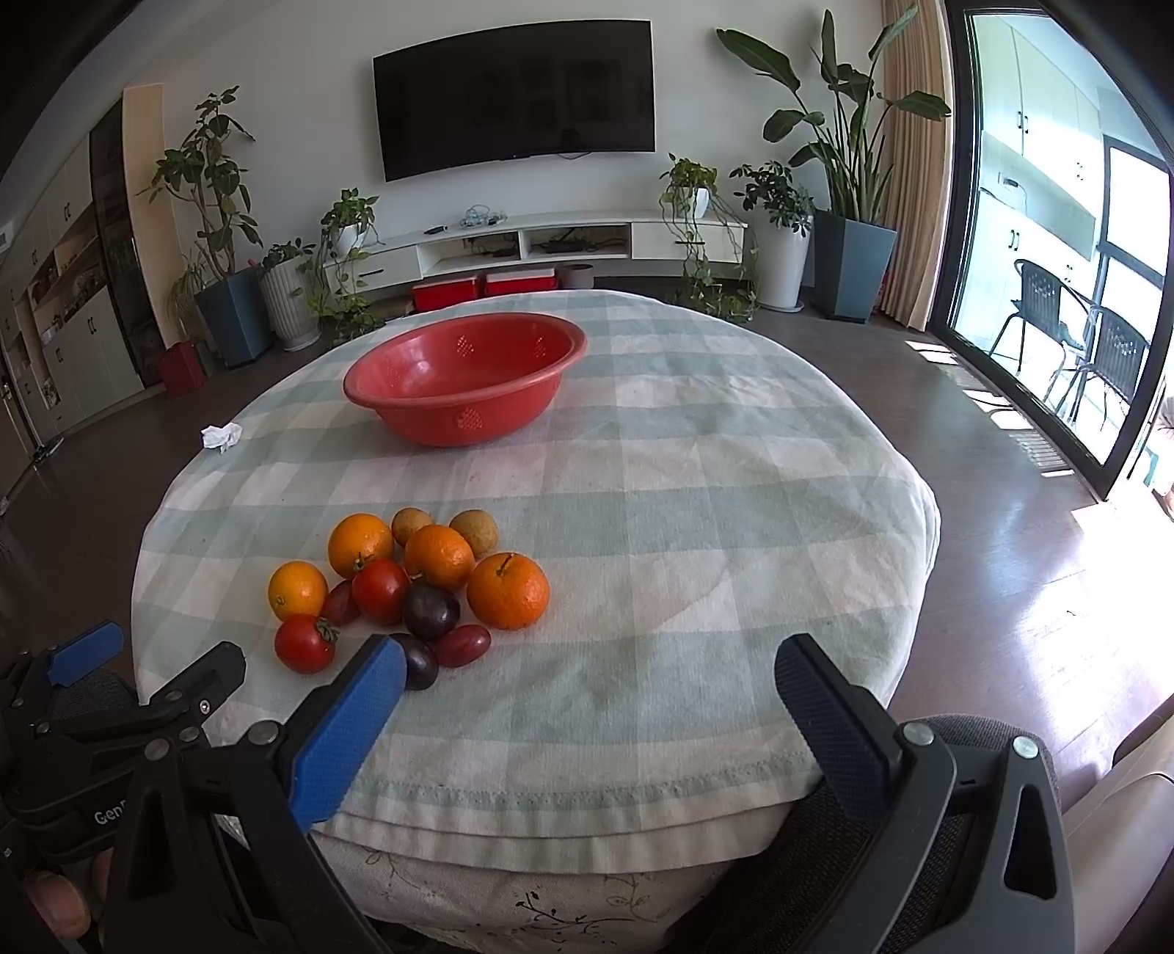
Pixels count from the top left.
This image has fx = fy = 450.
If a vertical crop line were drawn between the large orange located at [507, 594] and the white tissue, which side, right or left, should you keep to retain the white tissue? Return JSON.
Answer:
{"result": "left"}
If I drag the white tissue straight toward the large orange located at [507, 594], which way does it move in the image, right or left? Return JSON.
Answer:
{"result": "right"}
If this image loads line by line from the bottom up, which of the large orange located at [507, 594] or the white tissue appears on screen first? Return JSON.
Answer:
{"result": "the large orange"}
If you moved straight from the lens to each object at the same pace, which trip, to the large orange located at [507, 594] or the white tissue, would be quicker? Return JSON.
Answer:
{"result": "the large orange"}
